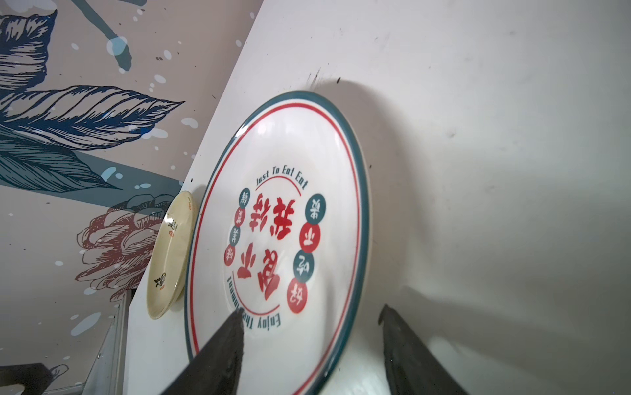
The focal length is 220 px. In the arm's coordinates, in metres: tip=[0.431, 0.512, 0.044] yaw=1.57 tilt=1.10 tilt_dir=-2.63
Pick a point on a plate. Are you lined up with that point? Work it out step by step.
Plate: pixel (279, 259)
Spot straight below the gripper: (340, 318)
Error right in the picture ≈ -0.049 m
Error up in the picture ≈ 0.031 m
Picture right, in the arm's axes = (cos(yaw), sin(yaw)) = (cos(1.57), sin(1.57)) = (0.001, 1.000)
Picture up, in the arm's axes = (-sin(yaw), cos(yaw)) = (-1.000, 0.001)
Move = error right × picture right + error up × picture up = -0.049 × (0.001, 1.000) + 0.031 × (-1.000, 0.001) = (-0.031, -0.049) m
Goal = tip + move = (0.431, 0.512) + (-0.031, -0.049) = (0.400, 0.463) m
Length of the move = √((-0.031)² + (-0.049)²) = 0.058 m
Lined up (within 0.02 m)? 0.058 ≥ 0.02, so no
